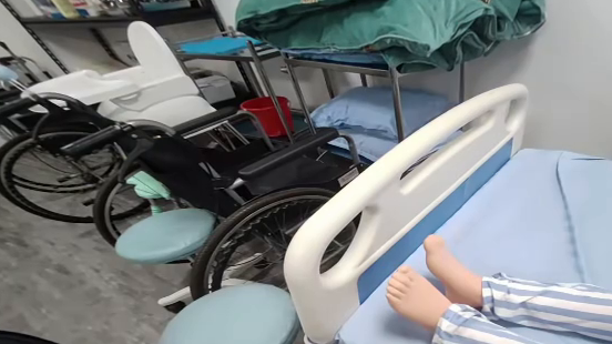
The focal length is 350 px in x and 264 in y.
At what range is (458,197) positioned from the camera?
0.727 meters

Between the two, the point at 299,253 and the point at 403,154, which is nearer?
the point at 299,253

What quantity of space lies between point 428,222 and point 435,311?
268 millimetres

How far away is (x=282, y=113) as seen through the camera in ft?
6.083

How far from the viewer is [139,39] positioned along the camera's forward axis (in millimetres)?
1550

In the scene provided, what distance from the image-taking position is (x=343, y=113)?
5.234ft

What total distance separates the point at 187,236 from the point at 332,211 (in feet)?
2.470

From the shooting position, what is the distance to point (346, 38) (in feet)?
3.865

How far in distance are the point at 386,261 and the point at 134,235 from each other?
2.871 feet

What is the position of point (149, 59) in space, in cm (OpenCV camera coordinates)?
(-49.9, -47.3, 156.0)

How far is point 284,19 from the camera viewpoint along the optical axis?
1369 mm

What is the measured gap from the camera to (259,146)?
1.573 meters

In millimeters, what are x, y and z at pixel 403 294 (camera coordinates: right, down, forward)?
(123, 207, 412)

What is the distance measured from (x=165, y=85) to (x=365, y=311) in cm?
123.3

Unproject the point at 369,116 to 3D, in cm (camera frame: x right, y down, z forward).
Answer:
(26.2, -28.7, 148.7)

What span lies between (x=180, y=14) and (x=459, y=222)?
214.1 centimetres

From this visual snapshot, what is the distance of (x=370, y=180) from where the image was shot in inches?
19.32

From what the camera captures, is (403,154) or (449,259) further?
(403,154)

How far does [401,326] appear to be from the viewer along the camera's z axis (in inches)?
19.08

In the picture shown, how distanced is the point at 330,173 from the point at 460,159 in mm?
726
